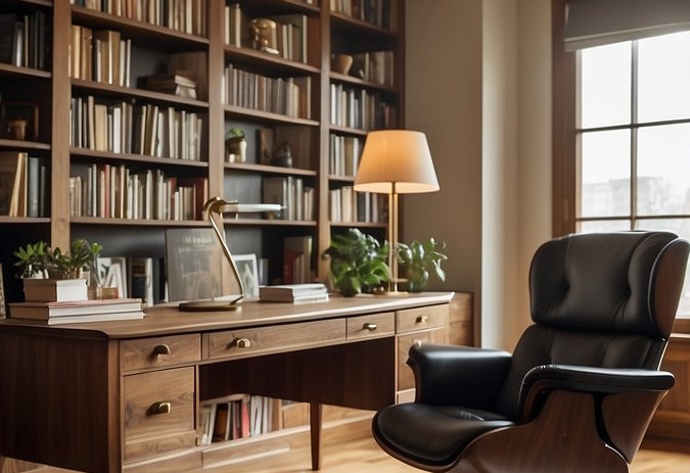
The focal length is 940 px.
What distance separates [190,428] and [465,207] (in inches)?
106

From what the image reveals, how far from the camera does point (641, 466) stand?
13.6 feet

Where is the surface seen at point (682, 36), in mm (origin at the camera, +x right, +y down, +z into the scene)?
(1719, -1020, 4836)

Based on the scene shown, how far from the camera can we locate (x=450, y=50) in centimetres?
518

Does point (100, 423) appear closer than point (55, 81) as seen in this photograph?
Yes

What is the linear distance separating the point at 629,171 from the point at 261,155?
1931mm

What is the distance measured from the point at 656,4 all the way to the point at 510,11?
31.8 inches

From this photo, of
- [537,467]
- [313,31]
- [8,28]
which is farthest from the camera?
[313,31]

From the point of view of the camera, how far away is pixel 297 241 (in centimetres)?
476

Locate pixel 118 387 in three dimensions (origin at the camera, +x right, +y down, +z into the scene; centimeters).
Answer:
(-61, 41, 250)

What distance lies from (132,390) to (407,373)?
1.51 m

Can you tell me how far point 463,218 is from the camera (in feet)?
16.6

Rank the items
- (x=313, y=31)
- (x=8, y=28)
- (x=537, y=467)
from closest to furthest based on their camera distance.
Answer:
(x=537, y=467) < (x=8, y=28) < (x=313, y=31)

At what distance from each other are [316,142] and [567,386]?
106 inches

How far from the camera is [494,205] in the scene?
5.10 m

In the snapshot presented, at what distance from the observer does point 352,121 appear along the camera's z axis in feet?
16.7

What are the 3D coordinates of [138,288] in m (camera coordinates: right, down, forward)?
(-0.88, 0.22, 3.99)

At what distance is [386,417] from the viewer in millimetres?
2764

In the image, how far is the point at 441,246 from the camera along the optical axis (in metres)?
5.19

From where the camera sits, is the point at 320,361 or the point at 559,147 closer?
the point at 320,361

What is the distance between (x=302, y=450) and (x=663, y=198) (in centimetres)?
224

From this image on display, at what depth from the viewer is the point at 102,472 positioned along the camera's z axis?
248 cm

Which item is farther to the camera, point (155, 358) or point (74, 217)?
point (74, 217)
